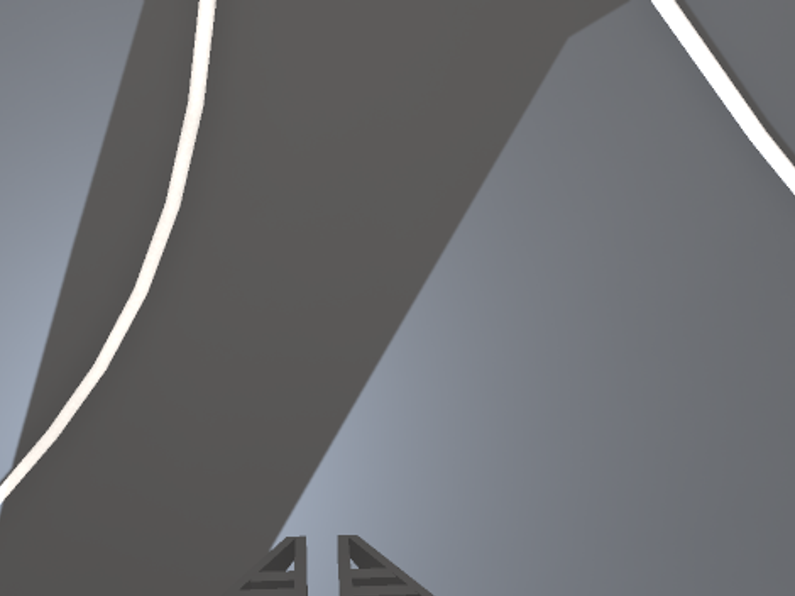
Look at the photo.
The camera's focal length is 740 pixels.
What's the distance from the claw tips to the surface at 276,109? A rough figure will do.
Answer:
Roughly 10 centimeters
